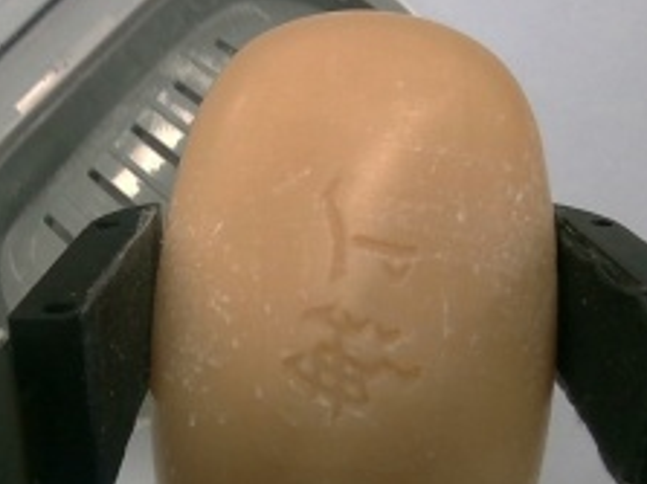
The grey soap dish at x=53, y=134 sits 6.3 in from the camera.
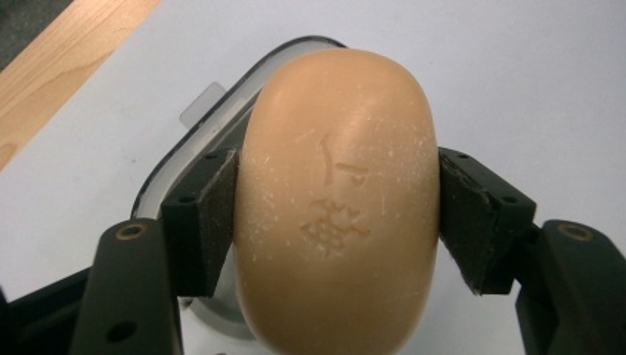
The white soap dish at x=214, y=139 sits 5.7 in from the camera.
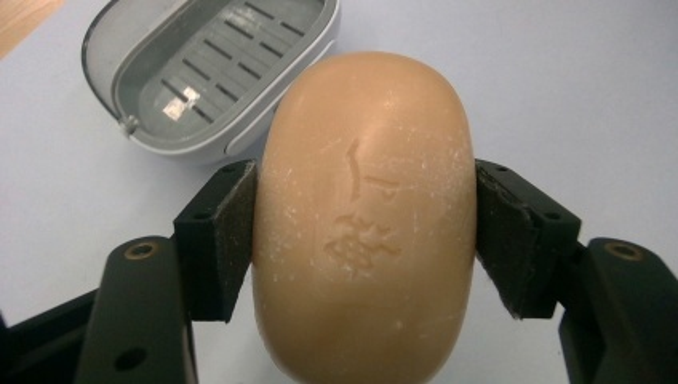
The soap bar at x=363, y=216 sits 3.1 in from the camera.
